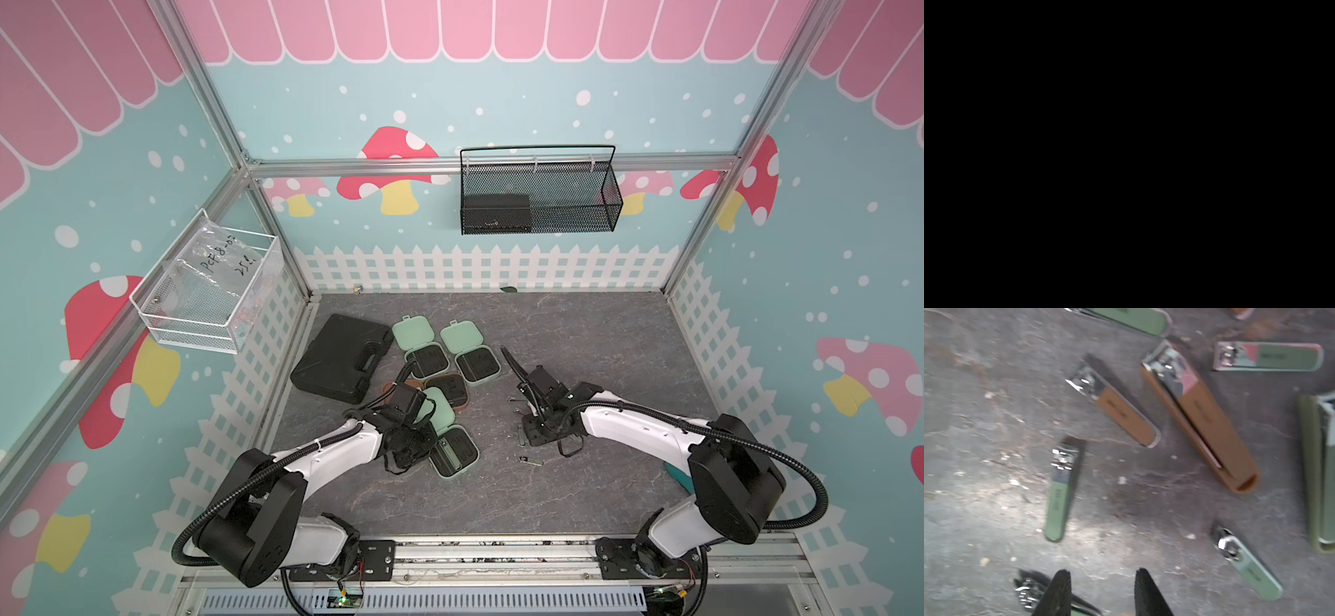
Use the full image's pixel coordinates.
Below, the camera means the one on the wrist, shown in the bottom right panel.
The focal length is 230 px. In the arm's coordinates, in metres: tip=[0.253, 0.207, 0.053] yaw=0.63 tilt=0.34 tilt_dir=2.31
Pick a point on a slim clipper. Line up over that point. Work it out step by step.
Slim clipper: at (1063, 492)
Where the gripper would land: (1108, 538)
Offset right in the image ≈ -0.027 m
Offset up in the image ≈ 0.027 m
Image right, in the arm's axes = (cos(yaw), sin(yaw)) = (cos(0.63), sin(0.63)) = (0.808, 0.589)
Image up, in the arm's axes = (-sin(yaw), cos(yaw)) = (-0.589, 0.808)
Move = offset right × image right + offset up × image up = -0.027 × (0.808, 0.589) + 0.027 × (-0.589, 0.808) = (-0.038, 0.006) m
Goal = tip + move = (0.253, 0.207) + (-0.038, 0.006) = (0.215, 0.213) m
Distance to move = √((-0.038)² + 0.006²) = 0.038 m
Lined up before the move (within 0.02 m)? 0.038 ≥ 0.02, so no
